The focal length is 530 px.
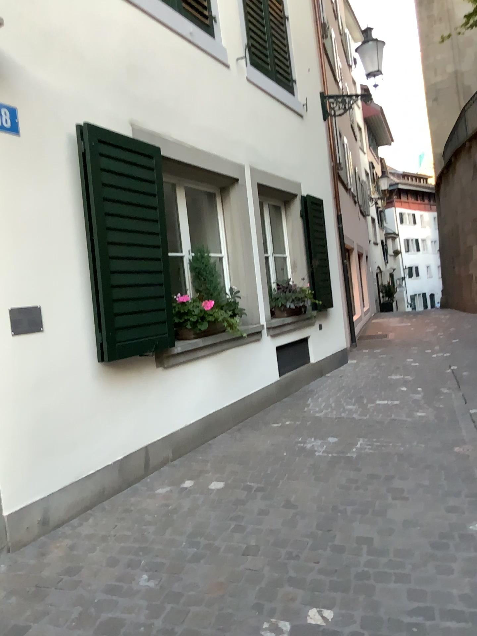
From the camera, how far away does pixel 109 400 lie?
347 centimetres

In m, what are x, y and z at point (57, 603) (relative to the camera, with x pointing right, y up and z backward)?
(-0.76, -1.24, -2.24)

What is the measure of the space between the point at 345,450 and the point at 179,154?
274 cm

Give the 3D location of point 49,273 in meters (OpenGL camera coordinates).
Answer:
(-1.09, 0.22, -3.07)

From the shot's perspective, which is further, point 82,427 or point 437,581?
point 82,427

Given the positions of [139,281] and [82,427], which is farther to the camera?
[139,281]

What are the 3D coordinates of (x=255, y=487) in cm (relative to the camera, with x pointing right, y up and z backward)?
(12, -110, -332)

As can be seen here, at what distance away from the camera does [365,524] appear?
9.06 feet

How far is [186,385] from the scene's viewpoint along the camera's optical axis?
430 cm

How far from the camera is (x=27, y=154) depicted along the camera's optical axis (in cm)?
298

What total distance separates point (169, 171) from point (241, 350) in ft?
5.75

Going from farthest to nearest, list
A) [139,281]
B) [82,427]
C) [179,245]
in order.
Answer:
[179,245] → [139,281] → [82,427]

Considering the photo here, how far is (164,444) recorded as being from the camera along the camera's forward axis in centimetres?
393

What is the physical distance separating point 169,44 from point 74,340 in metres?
2.70

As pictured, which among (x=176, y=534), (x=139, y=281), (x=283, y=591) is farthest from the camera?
(x=139, y=281)

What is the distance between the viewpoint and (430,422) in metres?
4.40

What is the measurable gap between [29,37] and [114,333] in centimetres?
182

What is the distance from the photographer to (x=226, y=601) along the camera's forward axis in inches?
86.1

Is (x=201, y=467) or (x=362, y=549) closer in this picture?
(x=362, y=549)

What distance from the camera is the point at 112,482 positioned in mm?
3387

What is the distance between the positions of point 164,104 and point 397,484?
3.31m

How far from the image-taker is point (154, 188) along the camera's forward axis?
377 cm

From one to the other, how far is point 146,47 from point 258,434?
323 centimetres
